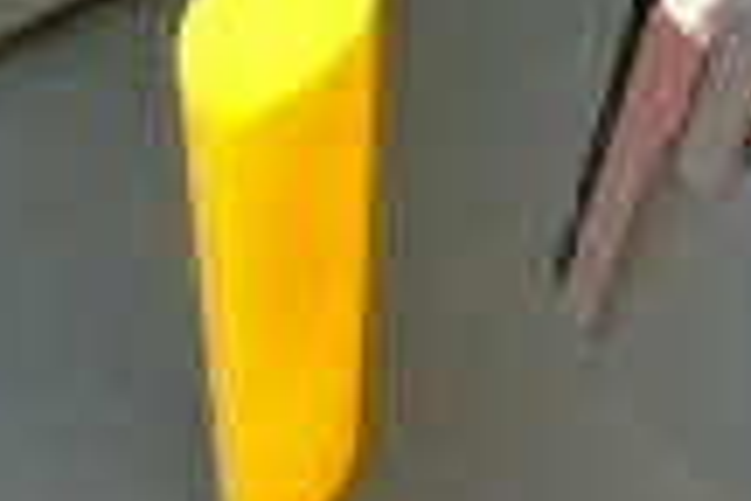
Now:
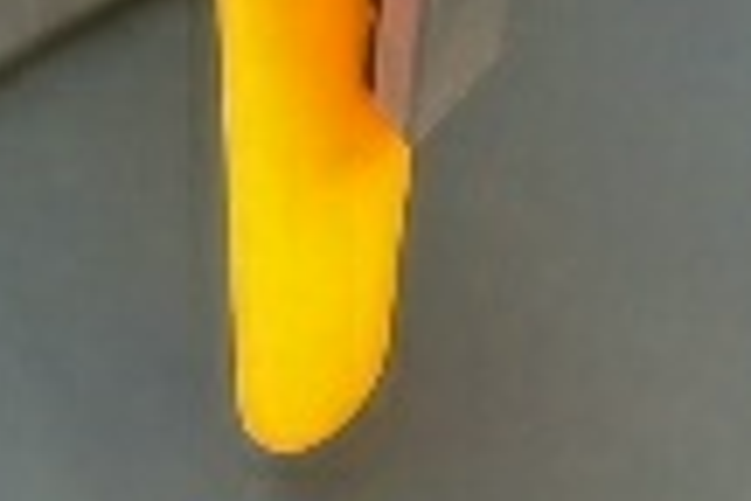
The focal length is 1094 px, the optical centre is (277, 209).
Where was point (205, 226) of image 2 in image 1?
[136, 224]
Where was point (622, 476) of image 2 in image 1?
[534, 464]
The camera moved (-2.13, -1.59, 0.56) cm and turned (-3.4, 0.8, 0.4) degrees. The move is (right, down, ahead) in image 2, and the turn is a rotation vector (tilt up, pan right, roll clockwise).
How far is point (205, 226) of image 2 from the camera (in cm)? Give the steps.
In image 1: (136, 224)
Lens distortion: small
Without the rotation = (136, 224) rotated by (3.4, -0.8, -0.4) degrees = (120, 160)
Shift in x = 120 - 205 = -85 px
Pixels from centre = 120 - 277 = -157 px
Depth = (focal length * move right - pixels from centre * move ahead) / shift = (1094 * (-2.13) - (-157) * 0.56) / (-85) = (-2330.22 - (-87.92)) / (-85) = -2242.3 / (-85) = 26.4 cm
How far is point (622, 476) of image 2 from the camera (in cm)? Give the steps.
In image 1: (534, 464)
Lens distortion: small, but non-square pixels can throw off triangulation
Depth by eye ≈ 23.2 cm
